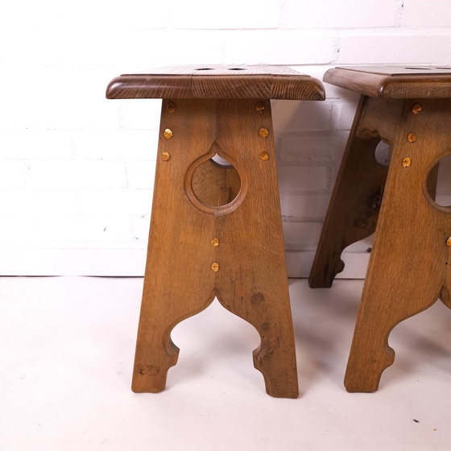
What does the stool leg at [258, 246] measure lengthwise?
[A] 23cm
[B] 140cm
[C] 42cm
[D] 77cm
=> C
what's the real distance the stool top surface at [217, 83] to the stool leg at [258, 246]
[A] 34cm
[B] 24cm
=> B
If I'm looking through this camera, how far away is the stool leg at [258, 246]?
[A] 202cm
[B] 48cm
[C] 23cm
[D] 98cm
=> D
